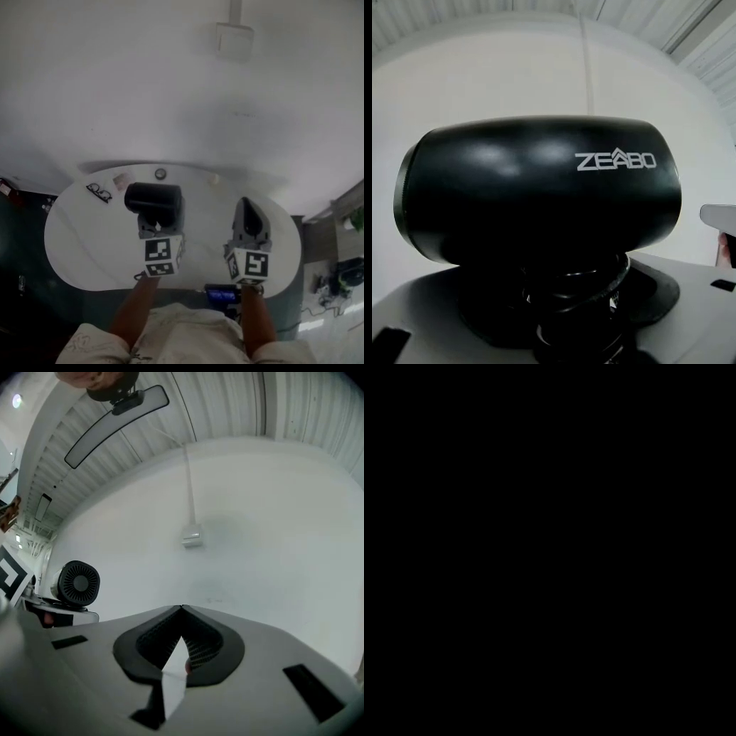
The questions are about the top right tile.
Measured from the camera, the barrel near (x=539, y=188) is 6.6 cm away.
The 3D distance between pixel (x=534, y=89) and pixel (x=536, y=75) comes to 9.2 cm.
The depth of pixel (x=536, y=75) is 46.8 cm.
